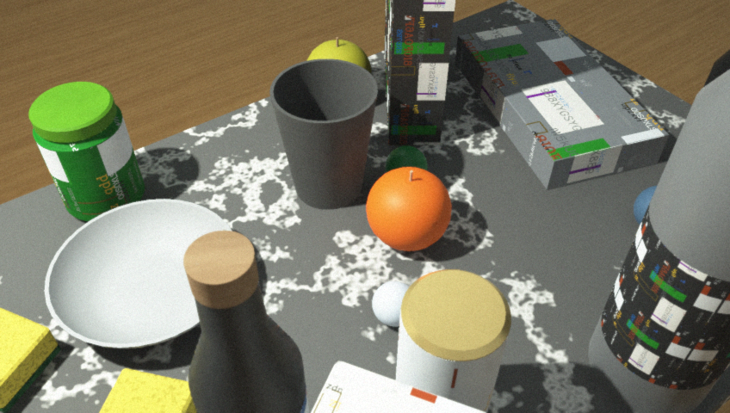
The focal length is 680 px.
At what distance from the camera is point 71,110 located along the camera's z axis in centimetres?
55.5

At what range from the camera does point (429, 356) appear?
1.277ft

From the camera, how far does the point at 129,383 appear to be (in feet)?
1.54

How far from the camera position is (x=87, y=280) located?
0.56 meters

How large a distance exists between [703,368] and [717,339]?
3.4 centimetres

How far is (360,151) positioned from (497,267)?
15.4 cm

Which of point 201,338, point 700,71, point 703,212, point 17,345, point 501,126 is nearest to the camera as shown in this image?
point 201,338

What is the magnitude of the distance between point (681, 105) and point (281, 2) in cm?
169.7

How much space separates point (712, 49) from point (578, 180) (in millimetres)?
1669

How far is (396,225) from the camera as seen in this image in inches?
21.72

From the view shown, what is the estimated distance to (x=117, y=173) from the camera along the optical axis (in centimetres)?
58.7

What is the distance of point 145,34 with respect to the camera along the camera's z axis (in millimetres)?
2079

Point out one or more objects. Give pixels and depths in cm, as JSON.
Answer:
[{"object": "can", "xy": [453, 336], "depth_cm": 39.0}, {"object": "box", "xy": [558, 103], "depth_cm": 68.0}, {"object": "bottle", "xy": [238, 335], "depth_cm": 30.7}, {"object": "bowl", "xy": [129, 274], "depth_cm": 57.0}]

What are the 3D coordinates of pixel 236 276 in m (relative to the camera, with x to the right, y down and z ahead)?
(-0.053, 0.029, 0.282)

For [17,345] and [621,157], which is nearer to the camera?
[17,345]

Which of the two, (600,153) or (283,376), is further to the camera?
(600,153)

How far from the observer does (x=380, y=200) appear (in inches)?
21.98

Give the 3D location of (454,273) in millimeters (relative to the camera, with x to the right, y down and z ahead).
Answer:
(55, 41, 422)
